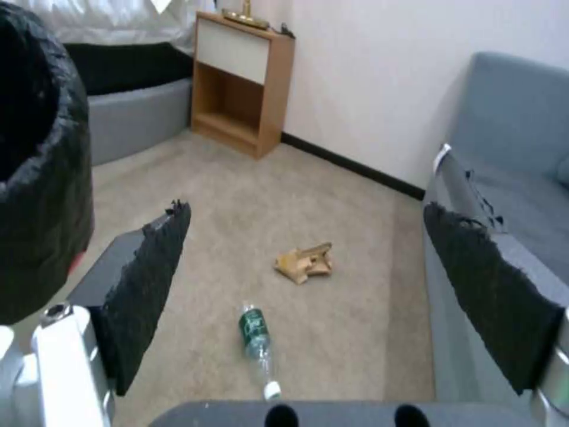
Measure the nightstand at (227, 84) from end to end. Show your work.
Actual size ≈ 50.1 cm
Opposite edges: (193, 79), (288, 93)
Size in pixels = √((288 - 193)² + (93 - 79)²) = 96 px
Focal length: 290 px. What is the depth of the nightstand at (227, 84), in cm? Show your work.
Depth = focal length × actual size / size in pixels = 290 × 50.1 / 96 = 151.3 cm
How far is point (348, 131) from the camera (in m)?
1.574
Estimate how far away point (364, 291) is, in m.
0.895
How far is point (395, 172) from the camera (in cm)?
154.4
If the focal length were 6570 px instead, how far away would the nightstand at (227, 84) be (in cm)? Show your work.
Depth = focal length × actual size / size in pixels = 6570 × 50.1 / 96 = 3428.7 cm
